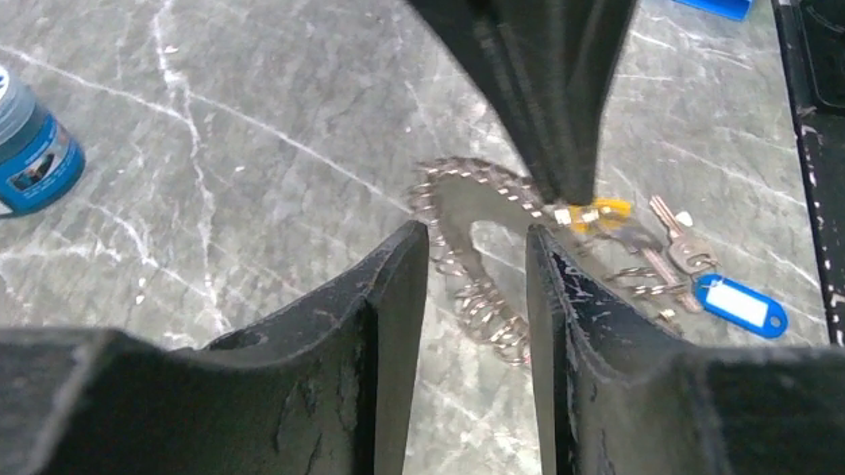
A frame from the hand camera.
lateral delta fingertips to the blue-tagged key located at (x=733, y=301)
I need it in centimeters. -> Should be 12.8 cm to the right.
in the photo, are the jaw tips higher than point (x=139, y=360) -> Yes.
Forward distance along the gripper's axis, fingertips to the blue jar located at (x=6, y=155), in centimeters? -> That'd be 11.9 cm.
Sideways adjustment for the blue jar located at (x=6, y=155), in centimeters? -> 26.5 cm to the left or so.
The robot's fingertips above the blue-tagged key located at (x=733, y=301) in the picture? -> Yes.
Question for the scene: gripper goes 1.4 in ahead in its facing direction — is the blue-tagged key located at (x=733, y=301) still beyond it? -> Yes
